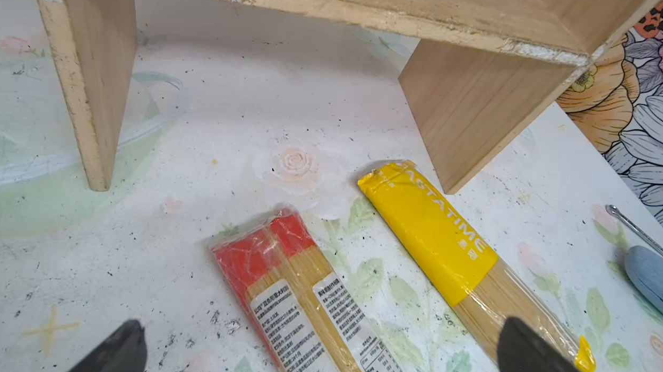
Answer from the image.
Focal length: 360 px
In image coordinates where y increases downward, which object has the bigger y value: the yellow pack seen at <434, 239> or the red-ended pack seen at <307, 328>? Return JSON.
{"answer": "the red-ended pack"}
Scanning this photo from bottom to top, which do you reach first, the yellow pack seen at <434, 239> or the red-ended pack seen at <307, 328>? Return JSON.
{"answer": "the red-ended pack"}
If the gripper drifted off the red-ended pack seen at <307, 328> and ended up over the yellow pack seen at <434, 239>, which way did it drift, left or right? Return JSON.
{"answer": "right"}
